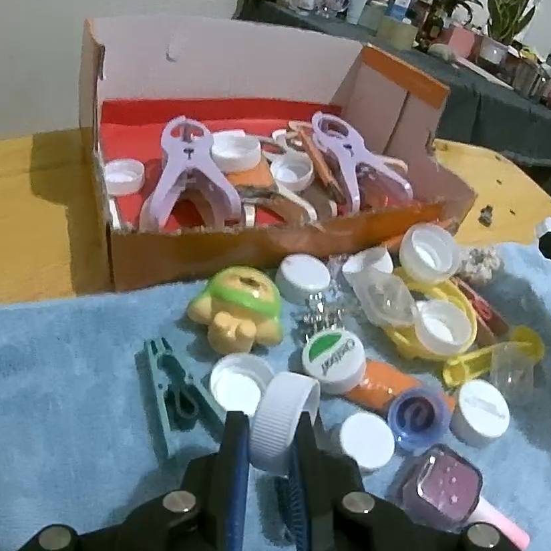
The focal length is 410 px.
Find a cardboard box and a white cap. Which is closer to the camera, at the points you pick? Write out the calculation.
Cardboard box: pixel (133, 57), depth ≈ 28.0 cm
White cap: pixel (293, 394), depth ≈ 11.3 cm
Depths: 11.3 < 28.0
Closer: white cap
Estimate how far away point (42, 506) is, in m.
0.14
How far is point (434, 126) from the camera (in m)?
0.31
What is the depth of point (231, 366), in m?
0.19
